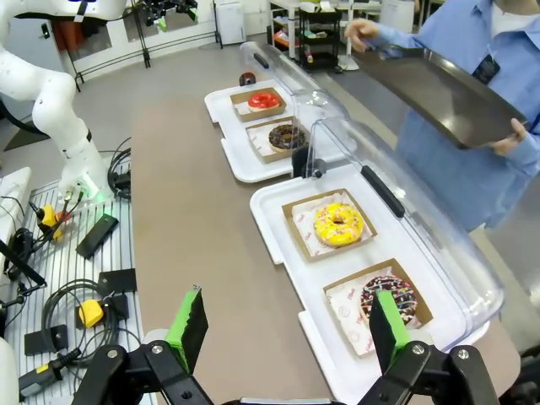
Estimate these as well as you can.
The width across the yellow donut works out to 3.6 inches.
